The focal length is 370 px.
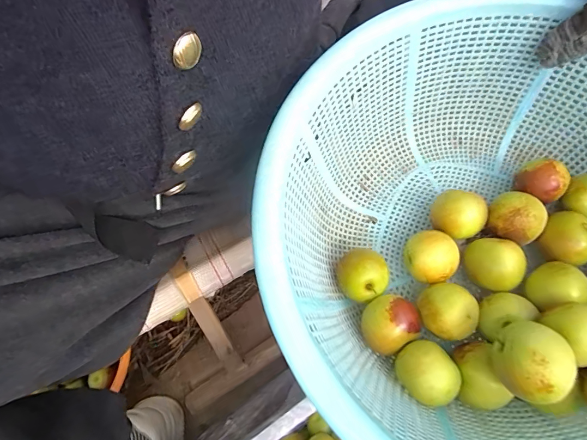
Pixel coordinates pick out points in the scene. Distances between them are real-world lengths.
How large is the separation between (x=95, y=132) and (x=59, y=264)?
0.521 feet

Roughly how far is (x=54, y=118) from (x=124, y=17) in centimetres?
5.1

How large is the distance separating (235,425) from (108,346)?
19.0cm

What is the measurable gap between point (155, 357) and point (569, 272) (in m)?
0.614

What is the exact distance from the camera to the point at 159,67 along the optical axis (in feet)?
0.562

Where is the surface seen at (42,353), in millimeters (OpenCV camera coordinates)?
(-194, 103, 292)

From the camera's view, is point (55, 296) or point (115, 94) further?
point (55, 296)

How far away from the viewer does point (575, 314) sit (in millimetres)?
184

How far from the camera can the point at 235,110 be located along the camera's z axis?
0.736 ft

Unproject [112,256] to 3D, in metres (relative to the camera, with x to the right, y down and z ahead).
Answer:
(-0.150, 0.031, 0.311)

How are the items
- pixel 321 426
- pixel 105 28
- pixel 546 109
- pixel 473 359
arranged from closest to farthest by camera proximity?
pixel 105 28, pixel 473 359, pixel 546 109, pixel 321 426

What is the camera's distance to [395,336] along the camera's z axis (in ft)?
0.674

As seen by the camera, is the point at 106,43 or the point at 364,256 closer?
the point at 106,43

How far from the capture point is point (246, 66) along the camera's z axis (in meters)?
0.206

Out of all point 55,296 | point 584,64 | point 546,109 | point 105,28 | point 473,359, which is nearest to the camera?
point 105,28

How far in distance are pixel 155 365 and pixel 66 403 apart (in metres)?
0.271

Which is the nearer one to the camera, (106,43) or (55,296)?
(106,43)

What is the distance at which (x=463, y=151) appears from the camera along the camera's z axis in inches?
11.04

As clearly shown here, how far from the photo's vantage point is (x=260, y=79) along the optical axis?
22.0cm

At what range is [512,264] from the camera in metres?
0.216

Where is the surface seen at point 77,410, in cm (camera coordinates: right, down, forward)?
(-20.6, 18.3, 36.0)

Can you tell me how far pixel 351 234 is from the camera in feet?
0.867

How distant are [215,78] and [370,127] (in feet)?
0.377
